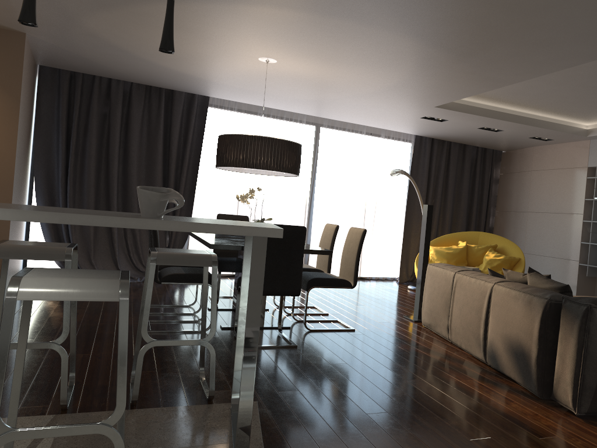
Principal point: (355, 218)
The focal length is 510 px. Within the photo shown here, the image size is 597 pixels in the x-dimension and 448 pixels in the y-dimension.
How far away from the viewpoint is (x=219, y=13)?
3.84 meters

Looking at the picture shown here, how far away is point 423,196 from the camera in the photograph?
8.77 meters

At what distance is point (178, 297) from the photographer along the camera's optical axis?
225 inches

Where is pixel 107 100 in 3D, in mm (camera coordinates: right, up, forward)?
(-3174, 1518, 6584)

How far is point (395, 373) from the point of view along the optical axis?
3.62 m

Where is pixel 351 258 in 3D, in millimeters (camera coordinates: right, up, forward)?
(-30, -376, 4924)

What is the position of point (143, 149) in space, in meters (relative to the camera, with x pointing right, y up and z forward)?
(-2.82, 0.93, 6.82)

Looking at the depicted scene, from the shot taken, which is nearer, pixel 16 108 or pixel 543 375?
pixel 543 375

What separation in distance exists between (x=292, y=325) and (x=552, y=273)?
16.0 ft

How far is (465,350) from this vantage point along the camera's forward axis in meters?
4.40

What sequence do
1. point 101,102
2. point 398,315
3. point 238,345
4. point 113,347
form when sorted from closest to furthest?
point 238,345
point 113,347
point 398,315
point 101,102

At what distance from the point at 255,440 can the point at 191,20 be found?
319cm

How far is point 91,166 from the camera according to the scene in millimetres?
6401

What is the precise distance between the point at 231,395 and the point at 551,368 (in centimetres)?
201

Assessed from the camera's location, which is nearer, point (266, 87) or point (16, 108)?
point (16, 108)

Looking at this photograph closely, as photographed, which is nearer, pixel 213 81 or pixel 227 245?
pixel 227 245

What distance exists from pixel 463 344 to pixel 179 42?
3665mm

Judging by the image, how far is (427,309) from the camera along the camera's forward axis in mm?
5094

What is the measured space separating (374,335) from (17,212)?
3398 mm

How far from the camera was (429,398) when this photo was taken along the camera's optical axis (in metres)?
3.16

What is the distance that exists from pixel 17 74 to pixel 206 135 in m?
2.79

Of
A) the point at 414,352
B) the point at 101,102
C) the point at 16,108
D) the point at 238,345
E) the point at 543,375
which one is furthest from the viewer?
the point at 101,102

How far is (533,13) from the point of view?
3.34m
